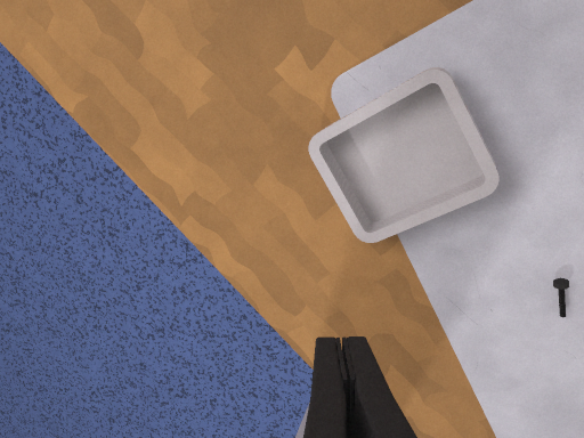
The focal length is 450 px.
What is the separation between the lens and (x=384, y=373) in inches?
15.48

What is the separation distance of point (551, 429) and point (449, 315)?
123 mm

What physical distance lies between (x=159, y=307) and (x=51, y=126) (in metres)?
0.69

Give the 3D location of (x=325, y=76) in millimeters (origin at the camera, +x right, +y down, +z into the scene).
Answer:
(24, -100, 321)

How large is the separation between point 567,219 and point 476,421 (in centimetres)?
18.9

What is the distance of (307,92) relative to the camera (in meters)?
0.33

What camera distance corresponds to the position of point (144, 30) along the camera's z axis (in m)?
0.35

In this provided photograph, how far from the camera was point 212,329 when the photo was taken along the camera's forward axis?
1538 millimetres

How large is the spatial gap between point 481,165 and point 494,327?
0.14 meters

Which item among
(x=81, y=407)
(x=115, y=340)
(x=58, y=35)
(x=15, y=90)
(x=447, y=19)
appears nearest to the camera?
(x=447, y=19)

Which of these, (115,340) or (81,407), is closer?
(115,340)

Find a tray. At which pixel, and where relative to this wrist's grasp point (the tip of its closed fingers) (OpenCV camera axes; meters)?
(405, 157), offset (0.068, -0.080, 0.211)

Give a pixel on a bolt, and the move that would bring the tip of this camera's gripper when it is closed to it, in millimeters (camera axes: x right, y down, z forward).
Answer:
(561, 288), offset (172, 10, 202)

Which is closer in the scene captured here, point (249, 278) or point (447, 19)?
point (447, 19)

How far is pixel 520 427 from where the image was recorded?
0.37 m

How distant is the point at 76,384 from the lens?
1892mm

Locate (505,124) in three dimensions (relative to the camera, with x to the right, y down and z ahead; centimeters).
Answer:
(13.8, -6.1, 29.3)

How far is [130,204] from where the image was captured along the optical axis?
146.3 centimetres

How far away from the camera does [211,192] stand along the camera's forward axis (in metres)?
0.39
